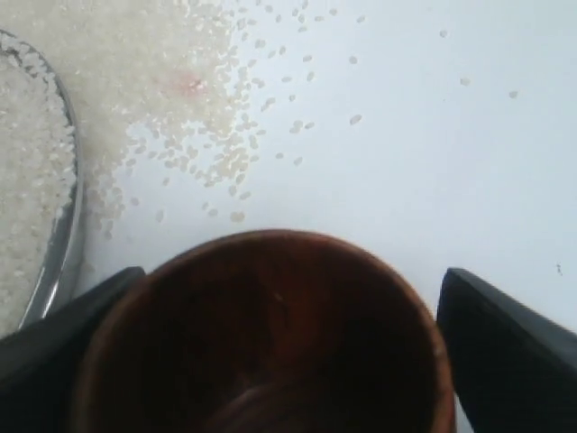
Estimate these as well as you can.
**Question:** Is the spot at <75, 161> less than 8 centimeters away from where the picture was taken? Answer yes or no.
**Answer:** No.

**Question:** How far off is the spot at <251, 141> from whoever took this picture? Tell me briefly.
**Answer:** Roughly 18.9 centimeters from the viewpoint.

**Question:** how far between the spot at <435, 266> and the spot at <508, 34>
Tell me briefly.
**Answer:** Approximately 10.5 centimeters.

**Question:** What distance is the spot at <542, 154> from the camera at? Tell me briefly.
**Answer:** Around 16.3 centimeters.

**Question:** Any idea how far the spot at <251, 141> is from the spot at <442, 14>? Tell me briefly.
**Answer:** About 10.0 centimeters.

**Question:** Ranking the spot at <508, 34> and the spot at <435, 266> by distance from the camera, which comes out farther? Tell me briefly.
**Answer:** Probably the spot at <508, 34>.

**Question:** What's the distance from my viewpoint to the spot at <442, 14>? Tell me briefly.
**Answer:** Roughly 19.6 centimeters from the viewpoint.

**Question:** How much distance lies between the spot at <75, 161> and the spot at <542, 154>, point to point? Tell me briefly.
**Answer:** Just about 16.6 centimeters.

